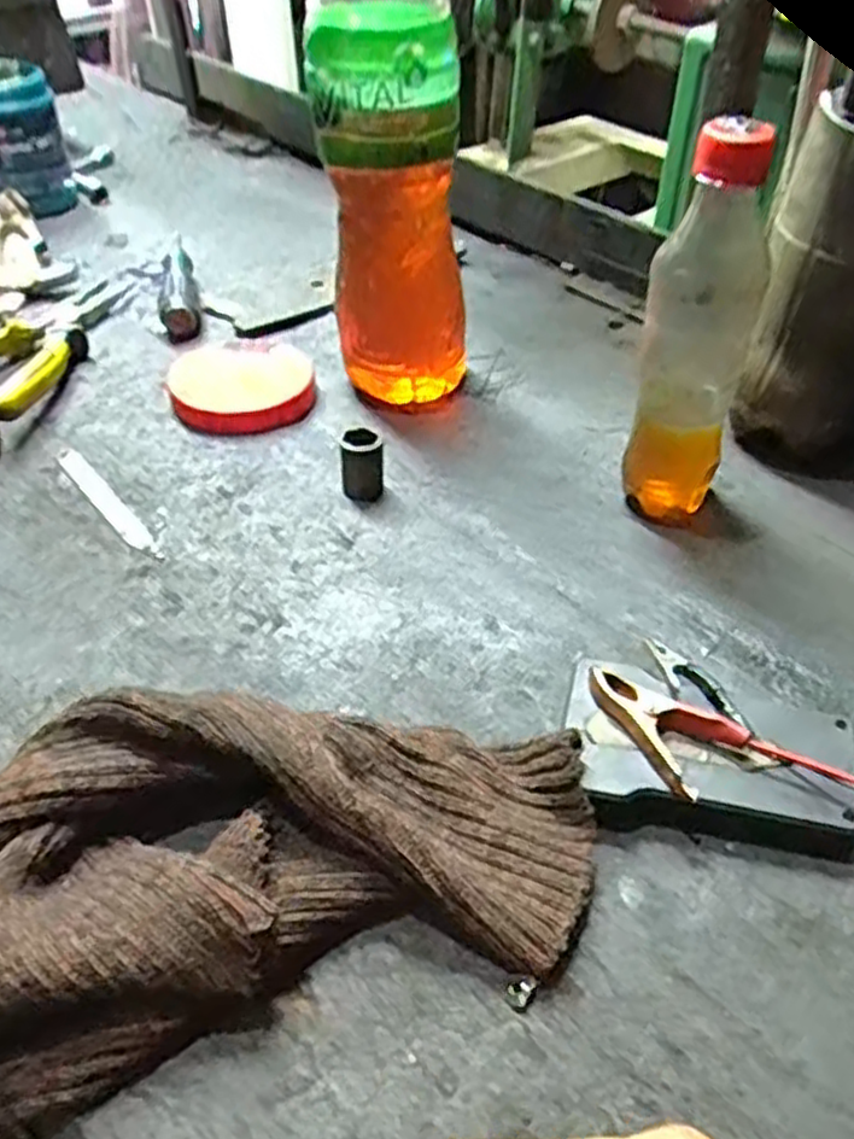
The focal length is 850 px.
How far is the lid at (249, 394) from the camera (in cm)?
52.9
